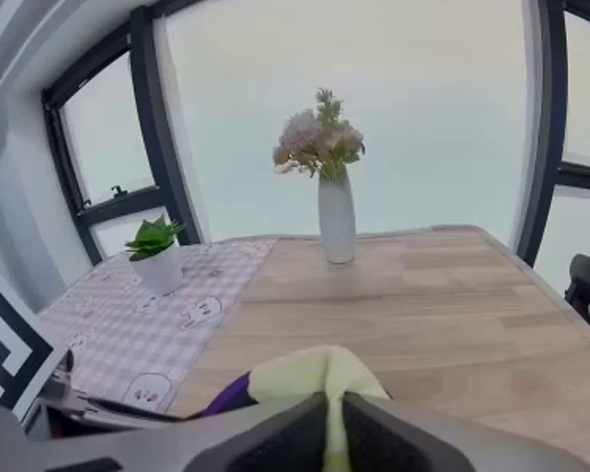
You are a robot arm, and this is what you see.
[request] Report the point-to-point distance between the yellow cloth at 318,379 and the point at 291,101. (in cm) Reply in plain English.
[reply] Best guess: 104.6 centimeters.
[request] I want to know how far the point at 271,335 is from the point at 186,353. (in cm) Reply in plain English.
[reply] Around 13.7 centimeters, point to point.
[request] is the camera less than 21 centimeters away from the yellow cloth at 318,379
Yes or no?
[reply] Yes
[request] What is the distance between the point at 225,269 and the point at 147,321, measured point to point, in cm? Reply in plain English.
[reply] About 21.1 centimeters, straight-line.
